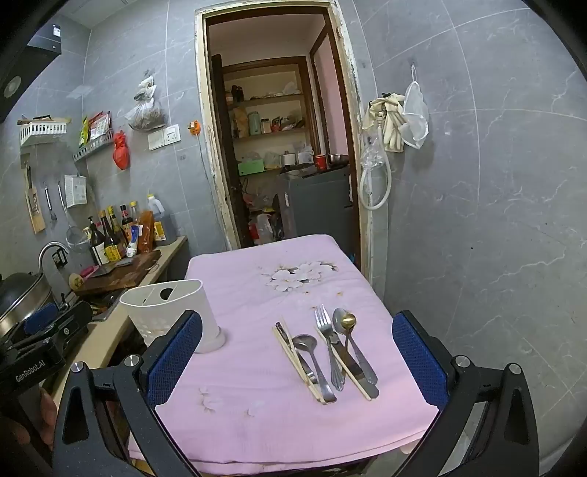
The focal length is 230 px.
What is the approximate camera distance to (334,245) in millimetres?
710

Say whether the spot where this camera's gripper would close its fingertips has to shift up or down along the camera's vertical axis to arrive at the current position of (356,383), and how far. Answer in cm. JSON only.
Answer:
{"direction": "down", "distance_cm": 15.7}

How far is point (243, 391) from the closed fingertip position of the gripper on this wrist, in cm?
23.8

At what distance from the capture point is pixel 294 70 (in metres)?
1.88

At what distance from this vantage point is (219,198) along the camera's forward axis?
3.366ft

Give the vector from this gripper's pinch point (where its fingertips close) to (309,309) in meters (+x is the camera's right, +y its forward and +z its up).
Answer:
(0.029, 0.323, -0.092)

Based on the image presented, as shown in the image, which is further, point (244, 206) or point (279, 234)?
point (279, 234)

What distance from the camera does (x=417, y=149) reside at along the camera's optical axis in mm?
699

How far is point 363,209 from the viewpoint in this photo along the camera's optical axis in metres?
1.17

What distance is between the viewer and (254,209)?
213.2cm

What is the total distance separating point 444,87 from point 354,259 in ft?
3.91

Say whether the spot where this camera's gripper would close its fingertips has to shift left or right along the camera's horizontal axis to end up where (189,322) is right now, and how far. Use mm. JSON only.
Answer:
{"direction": "left", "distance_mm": 51}

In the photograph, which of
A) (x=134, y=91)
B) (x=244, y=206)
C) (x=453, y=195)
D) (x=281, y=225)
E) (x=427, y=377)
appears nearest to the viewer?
(x=427, y=377)

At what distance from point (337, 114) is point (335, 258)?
1467mm

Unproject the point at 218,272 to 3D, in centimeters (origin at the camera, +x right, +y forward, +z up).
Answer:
(-22.8, 64.8, -7.5)

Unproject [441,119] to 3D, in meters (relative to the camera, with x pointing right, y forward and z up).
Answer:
(0.507, 0.564, 0.442)

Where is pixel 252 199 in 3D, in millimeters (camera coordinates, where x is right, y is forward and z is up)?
(-410, 2140, 473)

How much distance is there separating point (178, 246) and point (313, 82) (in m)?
2.00

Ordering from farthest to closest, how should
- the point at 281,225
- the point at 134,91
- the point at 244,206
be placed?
the point at 281,225
the point at 244,206
the point at 134,91

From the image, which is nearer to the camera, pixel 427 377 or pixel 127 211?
pixel 427 377

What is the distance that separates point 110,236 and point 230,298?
776mm

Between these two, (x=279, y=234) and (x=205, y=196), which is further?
(x=279, y=234)

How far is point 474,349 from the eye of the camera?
0.57 m

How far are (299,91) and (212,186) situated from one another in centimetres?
166.1

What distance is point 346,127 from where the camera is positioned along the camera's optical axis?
42.71 inches

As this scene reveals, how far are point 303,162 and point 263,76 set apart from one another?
1.10 meters

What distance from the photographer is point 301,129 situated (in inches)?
85.36
